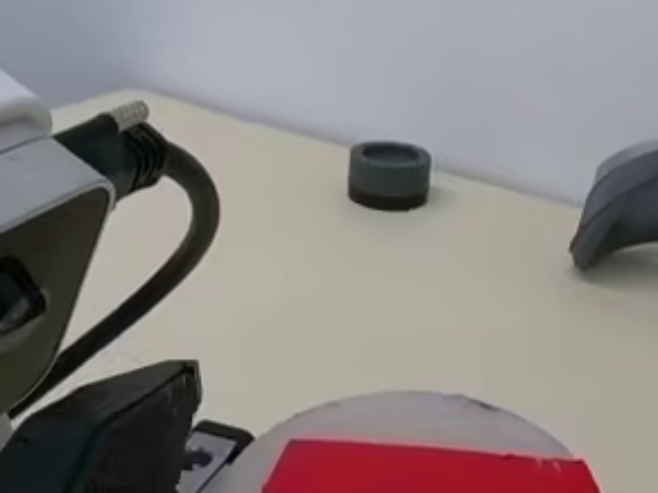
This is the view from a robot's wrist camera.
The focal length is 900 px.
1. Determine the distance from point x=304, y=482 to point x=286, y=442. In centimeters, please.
Looks like 0.8 cm.
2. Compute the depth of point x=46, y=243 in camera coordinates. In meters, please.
I'd estimate 0.111 m.
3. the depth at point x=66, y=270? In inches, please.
Roughly 4.7 in.
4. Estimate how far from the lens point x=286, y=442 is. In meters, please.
The camera is 0.105 m from point x=286, y=442.
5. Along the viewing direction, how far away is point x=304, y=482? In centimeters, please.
About 9.8 cm from the camera.
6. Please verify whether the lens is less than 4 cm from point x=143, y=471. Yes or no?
no
